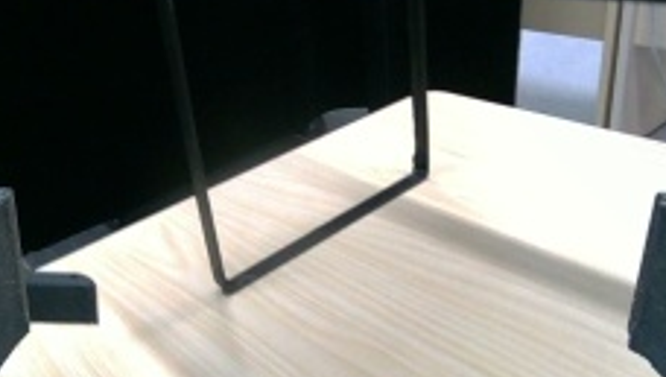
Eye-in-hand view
**Can you tell if point column 30, row 150 is closer to the camera than point column 480, row 276?
[a] No
[b] Yes**
a

**Let me know the depth of point column 465, row 121.
[a] 0.993 m
[b] 2.672 m
[c] 0.606 m
[d] 1.629 m**
c

**Point column 442, row 27 is less than 0.87 m from camera, true?
[a] No
[b] Yes**
a

**Of point column 524, row 360 and point column 68, row 1, is the latter farther from the camera?
[a] Yes
[b] No**
a

**If I'm looking through this camera, how far away is point column 13, row 54?
[a] 1.135 m
[b] 2.308 m**
a

**What's the spatial distance between point column 465, row 121 and point column 13, row 54?
[a] 0.920 m
[b] 1.777 m**
a

